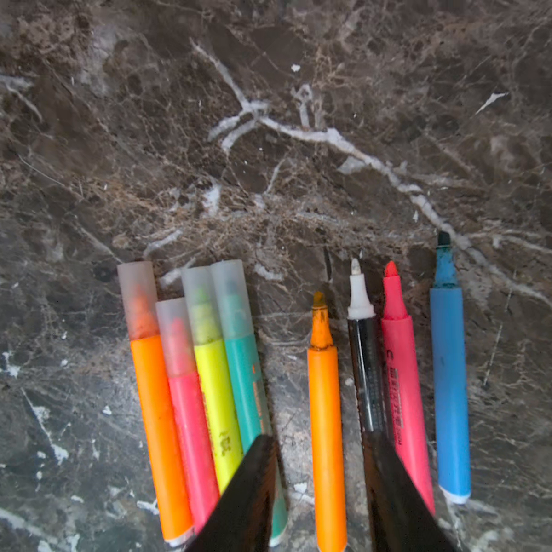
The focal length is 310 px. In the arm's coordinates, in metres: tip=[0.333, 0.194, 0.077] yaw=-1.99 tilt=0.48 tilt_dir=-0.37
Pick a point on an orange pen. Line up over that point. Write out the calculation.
Orange pen: pixel (135, 273)
Going straight down, the gripper lands at: (323, 388)
Gap right in the image ~ -0.093 m
Gap up in the image ~ 0.052 m
Image right, in the arm's axes = (cos(yaw), sin(yaw)) = (cos(-1.99), sin(-1.99)) = (-0.407, -0.913)
Image up, in the arm's axes = (-sin(yaw), cos(yaw)) = (0.913, -0.407)
Move = gap right * image right + gap up * image up = -0.093 * (-0.407, -0.913) + 0.052 * (0.913, -0.407) = (0.085, 0.064) m
Goal = tip + move = (0.333, 0.194) + (0.085, 0.064) = (0.418, 0.258) m
Length of the move = sqrt(0.085**2 + 0.064**2) = 0.106 m
Lined up to begin with (within 0.02 m)? 0.106 >= 0.02, so no
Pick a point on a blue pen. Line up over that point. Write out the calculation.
Blue pen: pixel (447, 311)
Going straight down, the gripper lands at: (323, 388)
Gap right in the image ~ 0.059 m
Gap up in the image ~ 0.035 m
Image right, in the arm's axes = (cos(yaw), sin(yaw)) = (cos(-1.99), sin(-1.99)) = (-0.407, -0.913)
Image up, in the arm's axes = (-sin(yaw), cos(yaw)) = (0.913, -0.407)
Move = gap right * image right + gap up * image up = 0.059 * (-0.407, -0.913) + 0.035 * (0.913, -0.407) = (0.008, -0.068) m
Goal = tip + move = (0.333, 0.194) + (0.008, -0.068) = (0.341, 0.126) m
Length of the move = sqrt(0.008**2 + (-0.068)**2) = 0.068 m
Lined up to begin with (within 0.02 m)? 0.068 >= 0.02, so no
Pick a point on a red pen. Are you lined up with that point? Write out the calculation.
Red pen: pixel (408, 416)
Going straight down, the gripper lands at: (323, 388)
Gap right in the image ~ 0.040 m
Gap up in the image ~ -0.012 m
Image right, in the arm's axes = (cos(yaw), sin(yaw)) = (cos(-1.99), sin(-1.99)) = (-0.407, -0.913)
Image up, in the arm's axes = (-sin(yaw), cos(yaw)) = (0.913, -0.407)
Move = gap right * image right + gap up * image up = 0.040 * (-0.407, -0.913) + (-0.012) * (0.913, -0.407) = (-0.027, -0.032) m
Goal = tip + move = (0.333, 0.194) + (-0.027, -0.032) = (0.306, 0.162) m
Length of the move = sqrt((-0.027)**2 + (-0.032)**2) = 0.042 m
Lined up (within 0.02 m)? 0.042 >= 0.02, so no
